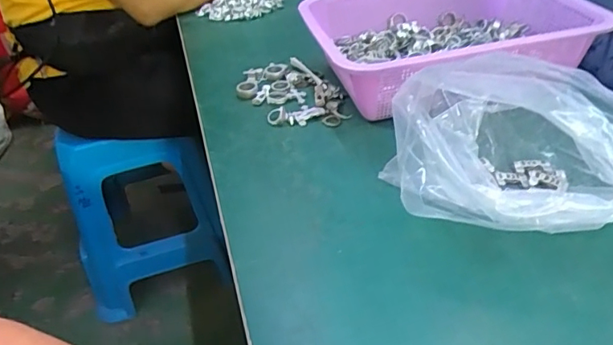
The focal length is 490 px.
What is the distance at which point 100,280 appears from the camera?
3.909ft

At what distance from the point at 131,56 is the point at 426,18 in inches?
20.80

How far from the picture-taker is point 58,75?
90.2 centimetres

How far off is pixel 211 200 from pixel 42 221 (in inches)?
27.49

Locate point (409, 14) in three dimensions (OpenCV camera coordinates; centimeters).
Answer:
(14.0, -21.5, 65.9)

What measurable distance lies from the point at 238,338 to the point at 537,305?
3.343 ft

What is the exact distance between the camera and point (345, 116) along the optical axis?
0.537m

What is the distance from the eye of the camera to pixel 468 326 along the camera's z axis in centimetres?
32.2

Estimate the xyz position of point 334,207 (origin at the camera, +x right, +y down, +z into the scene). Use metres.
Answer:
(0.024, 0.030, 0.420)

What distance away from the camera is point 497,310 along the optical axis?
12.97 inches

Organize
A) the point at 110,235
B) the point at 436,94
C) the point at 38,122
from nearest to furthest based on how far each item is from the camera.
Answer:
the point at 436,94
the point at 110,235
the point at 38,122

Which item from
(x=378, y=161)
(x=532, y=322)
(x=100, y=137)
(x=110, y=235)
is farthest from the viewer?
(x=110, y=235)

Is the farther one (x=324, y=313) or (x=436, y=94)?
(x=436, y=94)

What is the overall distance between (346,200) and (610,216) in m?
0.195

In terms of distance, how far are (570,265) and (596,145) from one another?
89 millimetres

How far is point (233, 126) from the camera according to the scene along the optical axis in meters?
0.533

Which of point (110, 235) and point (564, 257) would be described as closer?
point (564, 257)

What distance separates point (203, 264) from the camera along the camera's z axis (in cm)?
121.6

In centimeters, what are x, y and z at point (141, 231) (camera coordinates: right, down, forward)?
(-51.9, 18.4, 156.3)

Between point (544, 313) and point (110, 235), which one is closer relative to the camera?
point (544, 313)

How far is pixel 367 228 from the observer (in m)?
0.400

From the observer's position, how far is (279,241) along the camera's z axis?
395 mm

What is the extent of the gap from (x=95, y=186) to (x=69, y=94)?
8.49 inches
